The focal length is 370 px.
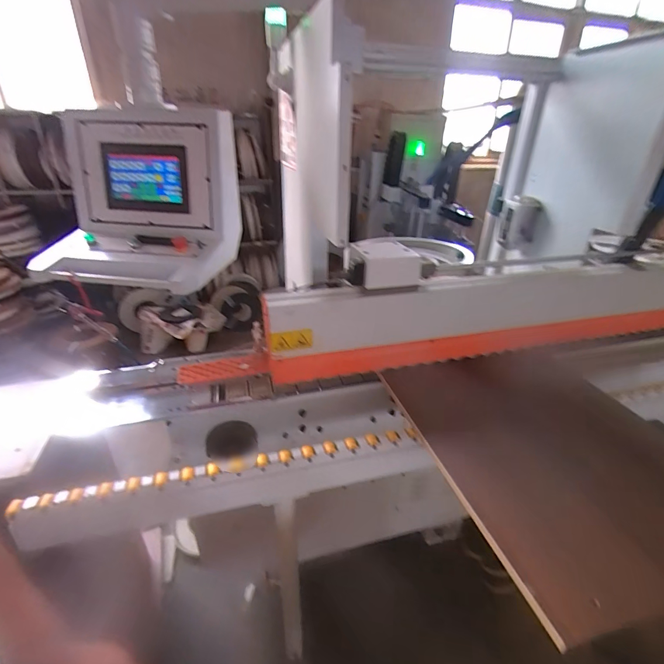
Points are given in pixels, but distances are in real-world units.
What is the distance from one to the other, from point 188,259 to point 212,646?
127.2 centimetres

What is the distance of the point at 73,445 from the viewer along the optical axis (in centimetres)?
78.4

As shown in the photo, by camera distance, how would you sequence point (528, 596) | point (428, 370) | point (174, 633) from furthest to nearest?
1. point (174, 633)
2. point (428, 370)
3. point (528, 596)

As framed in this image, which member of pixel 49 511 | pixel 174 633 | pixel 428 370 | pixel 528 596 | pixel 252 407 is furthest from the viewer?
pixel 174 633

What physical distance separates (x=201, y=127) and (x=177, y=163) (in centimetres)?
13.2

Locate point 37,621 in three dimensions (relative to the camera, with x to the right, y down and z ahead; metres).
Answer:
(-0.340, 0.335, 0.427)

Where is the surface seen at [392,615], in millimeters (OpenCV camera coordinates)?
(214, 1002, 1308)

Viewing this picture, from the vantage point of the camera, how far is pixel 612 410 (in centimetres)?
88.5

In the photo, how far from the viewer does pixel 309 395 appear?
101.0 centimetres

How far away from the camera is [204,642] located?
4.088ft

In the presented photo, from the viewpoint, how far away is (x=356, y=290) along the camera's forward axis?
37.24 inches

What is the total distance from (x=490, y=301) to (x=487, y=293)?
4.9 centimetres

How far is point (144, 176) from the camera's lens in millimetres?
1105

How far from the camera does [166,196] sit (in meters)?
1.12

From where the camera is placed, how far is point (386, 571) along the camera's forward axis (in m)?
1.44

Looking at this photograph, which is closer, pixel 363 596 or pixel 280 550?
pixel 280 550

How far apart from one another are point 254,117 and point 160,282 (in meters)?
2.06

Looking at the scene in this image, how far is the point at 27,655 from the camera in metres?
0.41

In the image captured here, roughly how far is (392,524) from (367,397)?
25.08 inches

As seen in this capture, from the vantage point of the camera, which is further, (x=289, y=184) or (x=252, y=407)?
(x=289, y=184)

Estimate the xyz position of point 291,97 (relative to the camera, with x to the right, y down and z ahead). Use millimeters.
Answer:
(-115, -664, 1049)

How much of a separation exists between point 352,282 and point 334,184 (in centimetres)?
24.2
